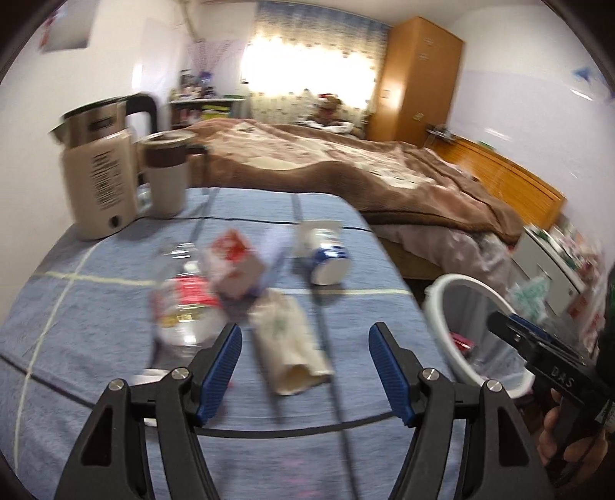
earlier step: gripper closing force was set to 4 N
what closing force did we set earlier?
It was set to 4 N.
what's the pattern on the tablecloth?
It's blue with dark and pale lines crossing it like a large plaid.
What distance is the point near (327, 254) from the camera at? Give it in centimeters.
Around 26.0 centimeters
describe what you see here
A gripper reaches over a cloth-covered table with a bottle, some packages, a kettle and a mug, with a bed, a wooden cabinet and a white bin behind it.
Which is nearer in depth, the spot at (506, 258) or the spot at (191, 120)?
The spot at (506, 258)
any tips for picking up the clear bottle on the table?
Grip it gently around the body so the thin plastic doesn't get crushed.
